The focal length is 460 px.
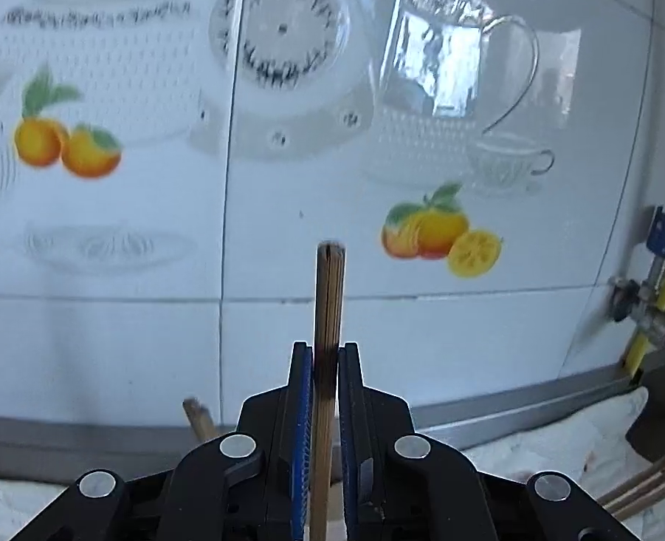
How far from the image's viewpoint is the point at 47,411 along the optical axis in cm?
27.7

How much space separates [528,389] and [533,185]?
0.209 m

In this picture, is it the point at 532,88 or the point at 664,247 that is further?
the point at 664,247

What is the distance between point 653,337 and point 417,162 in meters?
0.292

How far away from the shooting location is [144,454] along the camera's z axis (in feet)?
0.950

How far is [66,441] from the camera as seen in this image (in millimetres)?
273

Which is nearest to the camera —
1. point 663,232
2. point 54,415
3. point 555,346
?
point 54,415

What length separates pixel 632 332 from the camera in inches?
17.14

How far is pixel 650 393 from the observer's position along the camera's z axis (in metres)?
0.474

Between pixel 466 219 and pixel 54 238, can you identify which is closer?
pixel 54 238

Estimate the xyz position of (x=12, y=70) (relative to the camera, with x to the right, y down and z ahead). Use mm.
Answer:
(-172, -104, 181)

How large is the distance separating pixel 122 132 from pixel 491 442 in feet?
1.262

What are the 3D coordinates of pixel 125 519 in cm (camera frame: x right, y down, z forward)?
(-3.6, 4.5, 6.6)

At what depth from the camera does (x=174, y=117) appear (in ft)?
0.728

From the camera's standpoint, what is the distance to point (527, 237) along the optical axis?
0.326 m

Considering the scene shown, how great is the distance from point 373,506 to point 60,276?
0.243 meters

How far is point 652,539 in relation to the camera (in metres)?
0.331

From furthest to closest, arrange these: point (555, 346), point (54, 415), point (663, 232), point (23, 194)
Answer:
point (555, 346), point (663, 232), point (54, 415), point (23, 194)

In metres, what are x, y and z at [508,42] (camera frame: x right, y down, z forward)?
(0.116, -0.146, 0.253)

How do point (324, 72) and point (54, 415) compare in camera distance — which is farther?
point (54, 415)

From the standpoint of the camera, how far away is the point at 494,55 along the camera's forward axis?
25.4 centimetres

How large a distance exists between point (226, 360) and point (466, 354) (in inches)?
7.57

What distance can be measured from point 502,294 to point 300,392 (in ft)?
0.926
